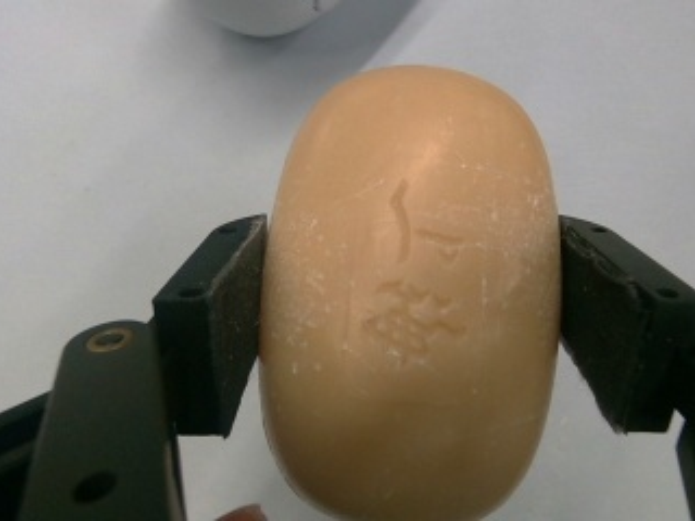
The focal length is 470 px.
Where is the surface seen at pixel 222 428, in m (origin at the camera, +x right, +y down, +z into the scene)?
(-0.021, 0.028, 0.079)

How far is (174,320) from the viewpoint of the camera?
7.3 centimetres

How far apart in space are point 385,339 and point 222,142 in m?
0.15

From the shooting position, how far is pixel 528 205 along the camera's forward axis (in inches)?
3.31

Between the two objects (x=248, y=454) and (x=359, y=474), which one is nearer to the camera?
(x=359, y=474)

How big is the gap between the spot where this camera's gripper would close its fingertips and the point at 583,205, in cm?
12.2

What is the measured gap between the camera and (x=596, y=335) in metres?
0.08

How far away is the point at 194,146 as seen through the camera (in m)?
0.20

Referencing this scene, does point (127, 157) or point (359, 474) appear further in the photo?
point (127, 157)

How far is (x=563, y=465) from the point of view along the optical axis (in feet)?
0.56

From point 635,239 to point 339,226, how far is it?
0.528 ft

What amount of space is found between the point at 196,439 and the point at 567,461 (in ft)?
0.46

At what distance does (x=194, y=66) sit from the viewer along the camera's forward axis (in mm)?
211

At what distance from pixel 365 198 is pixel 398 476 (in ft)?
0.15

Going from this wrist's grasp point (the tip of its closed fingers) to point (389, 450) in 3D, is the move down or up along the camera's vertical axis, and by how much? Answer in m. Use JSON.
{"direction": "down", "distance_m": 0.035}

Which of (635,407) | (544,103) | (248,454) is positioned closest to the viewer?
(635,407)

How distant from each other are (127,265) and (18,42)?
4.56 inches

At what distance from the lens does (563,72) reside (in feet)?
0.66

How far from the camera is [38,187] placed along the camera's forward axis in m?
0.20

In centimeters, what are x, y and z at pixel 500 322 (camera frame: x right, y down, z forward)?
(2.6, 1.0, 7.8)

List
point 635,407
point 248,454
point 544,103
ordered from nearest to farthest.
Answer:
point 635,407 < point 248,454 < point 544,103

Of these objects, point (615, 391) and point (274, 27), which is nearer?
point (615, 391)

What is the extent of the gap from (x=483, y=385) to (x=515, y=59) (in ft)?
0.58

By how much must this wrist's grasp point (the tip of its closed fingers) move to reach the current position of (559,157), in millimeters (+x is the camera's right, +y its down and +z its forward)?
(79, -40, 88)

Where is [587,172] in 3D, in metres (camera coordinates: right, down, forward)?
(0.102, -0.037, 0.193)

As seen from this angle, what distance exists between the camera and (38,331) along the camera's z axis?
190 millimetres

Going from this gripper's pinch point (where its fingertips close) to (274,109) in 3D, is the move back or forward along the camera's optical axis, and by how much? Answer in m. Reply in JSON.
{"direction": "forward", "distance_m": 0.098}
